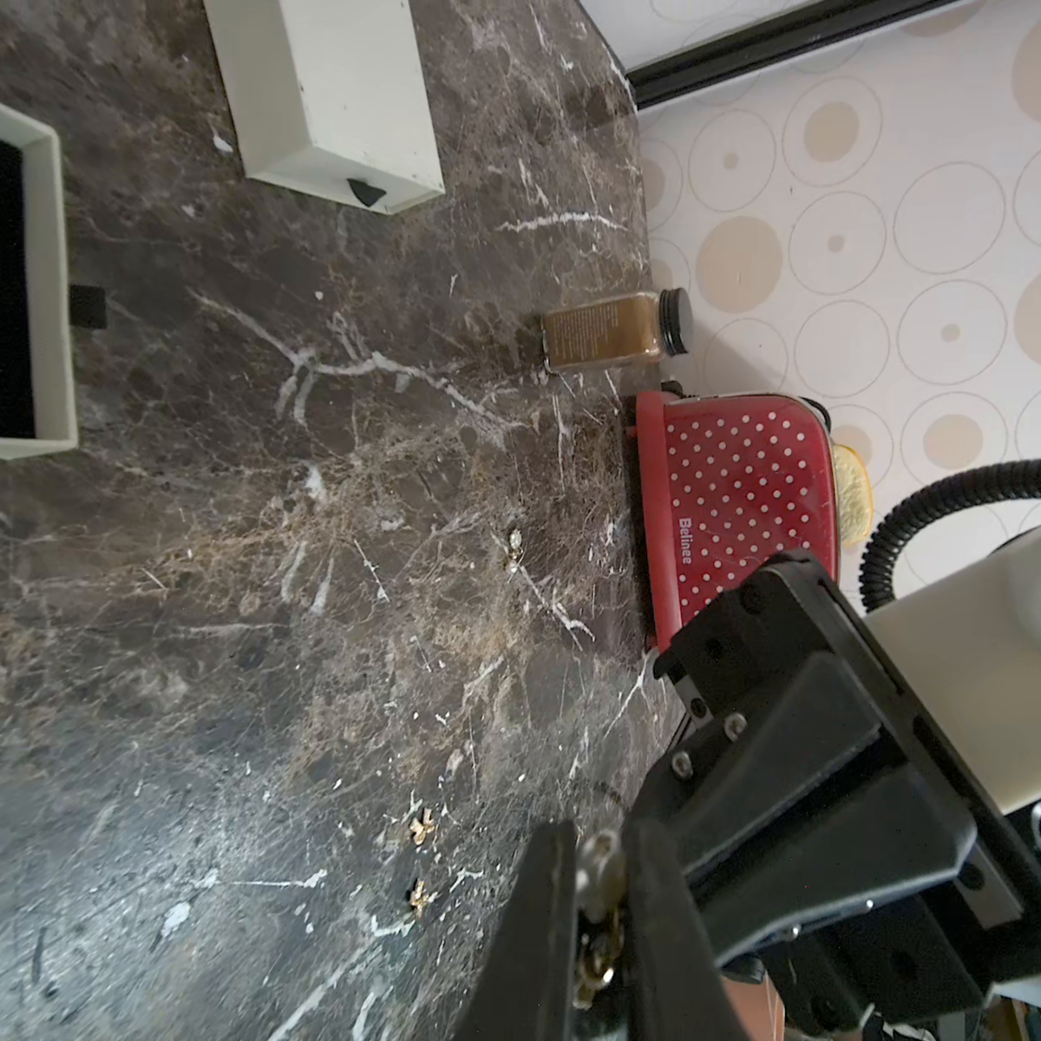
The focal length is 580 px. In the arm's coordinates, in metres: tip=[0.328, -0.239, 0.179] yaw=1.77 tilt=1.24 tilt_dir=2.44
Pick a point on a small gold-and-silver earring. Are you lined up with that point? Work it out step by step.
Small gold-and-silver earring: at (598, 901)
Where the gripper would land if lowered vertically: (44, 759)
Error right in the image: about -0.005 m (as if seen from straight overhead; perspective puts the point's pixel right of the landing spot)
Error up in the image: about -0.005 m
Image right, in the arm's axes = (cos(yaw), sin(yaw)) = (cos(1.77), sin(1.77)) = (-0.198, 0.980)
Image up, in the arm's axes = (-sin(yaw), cos(yaw)) = (-0.980, -0.198)
Move = error right * image right + error up * image up = -0.005 * (-0.198, 0.980) + (-0.005) * (-0.980, -0.198) = (0.006, -0.004) m
Target = tip + move = (0.328, -0.239) + (0.006, -0.004) = (0.334, -0.243) m
Length of the move = sqrt(0.006^2 + (-0.004)^2) = 0.007 m
Lined up (within 0.02 m)? 0.007 < 0.02, so yes
